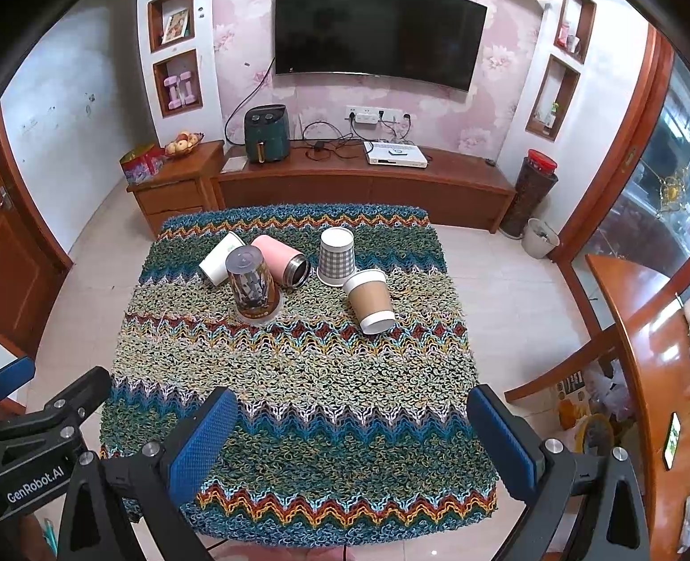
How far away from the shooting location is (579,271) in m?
1.349

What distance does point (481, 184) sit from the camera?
4.437 ft

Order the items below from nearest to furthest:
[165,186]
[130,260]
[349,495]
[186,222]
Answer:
[349,495]
[186,222]
[165,186]
[130,260]

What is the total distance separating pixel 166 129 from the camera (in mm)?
1212

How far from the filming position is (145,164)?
3.354 ft

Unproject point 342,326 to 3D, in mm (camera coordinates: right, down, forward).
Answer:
(-4, 71, 428)

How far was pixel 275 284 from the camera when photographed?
1.431 feet

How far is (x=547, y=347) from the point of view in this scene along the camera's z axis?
1.144 m

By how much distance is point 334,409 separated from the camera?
1.156 ft

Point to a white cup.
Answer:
(221, 257)

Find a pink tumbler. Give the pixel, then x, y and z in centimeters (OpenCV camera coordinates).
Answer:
[282, 259], at (-10.1, -3.4, 43.9)

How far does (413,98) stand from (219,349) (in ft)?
5.258

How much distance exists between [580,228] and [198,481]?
80.76 inches

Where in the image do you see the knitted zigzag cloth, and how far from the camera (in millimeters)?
(300,395), 362 millimeters

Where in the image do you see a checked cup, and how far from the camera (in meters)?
(335,256), 0.436 meters

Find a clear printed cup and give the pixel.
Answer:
(252, 282)

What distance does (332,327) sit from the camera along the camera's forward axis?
0.425m

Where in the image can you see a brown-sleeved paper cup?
(370, 301)

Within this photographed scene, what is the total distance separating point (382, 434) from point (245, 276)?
0.935ft

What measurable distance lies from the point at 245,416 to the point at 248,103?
1.606 m

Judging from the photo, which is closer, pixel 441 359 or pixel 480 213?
pixel 441 359

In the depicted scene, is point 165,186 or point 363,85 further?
point 363,85

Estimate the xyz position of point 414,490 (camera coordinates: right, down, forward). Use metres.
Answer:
(0.092, 0.278, 0.280)
